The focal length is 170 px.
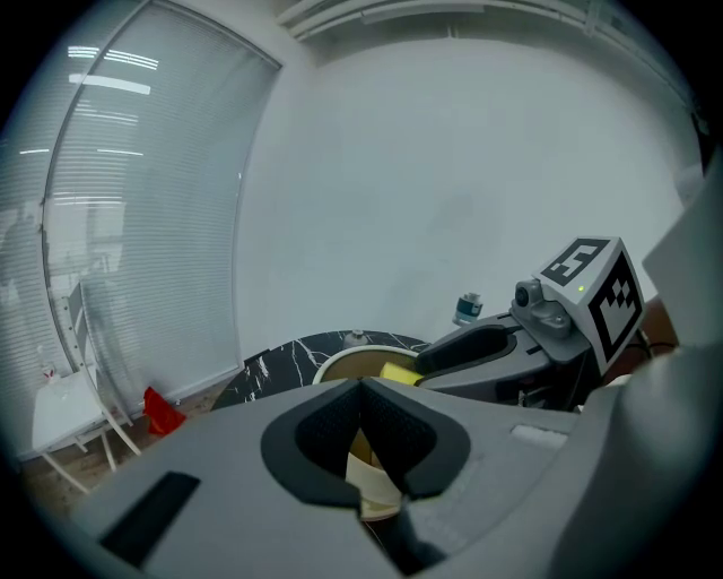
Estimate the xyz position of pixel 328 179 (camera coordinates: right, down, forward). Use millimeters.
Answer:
(-181, -613, 833)

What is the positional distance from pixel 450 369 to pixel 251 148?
4.458 feet

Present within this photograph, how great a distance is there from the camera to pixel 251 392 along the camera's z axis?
0.970ft

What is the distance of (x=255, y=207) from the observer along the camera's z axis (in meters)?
0.930

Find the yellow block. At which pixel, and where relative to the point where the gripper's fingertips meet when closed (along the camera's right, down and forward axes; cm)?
[397, 372], offset (2.4, 1.9, 3.1)

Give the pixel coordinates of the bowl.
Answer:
(337, 360)

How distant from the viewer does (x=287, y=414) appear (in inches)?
2.25

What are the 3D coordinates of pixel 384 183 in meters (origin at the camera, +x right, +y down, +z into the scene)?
(0.112, -0.508, 0.730)

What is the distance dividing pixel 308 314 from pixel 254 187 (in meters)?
0.879

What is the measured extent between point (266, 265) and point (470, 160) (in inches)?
51.37

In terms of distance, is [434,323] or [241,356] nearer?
[434,323]

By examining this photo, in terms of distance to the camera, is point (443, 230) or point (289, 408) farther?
point (443, 230)

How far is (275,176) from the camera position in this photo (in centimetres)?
95.8

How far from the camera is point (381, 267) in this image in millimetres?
789

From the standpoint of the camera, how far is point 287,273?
1.008 m

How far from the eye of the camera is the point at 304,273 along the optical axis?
0.956m

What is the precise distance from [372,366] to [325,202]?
0.876 metres

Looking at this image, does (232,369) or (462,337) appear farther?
(232,369)

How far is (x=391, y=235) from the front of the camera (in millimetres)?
754
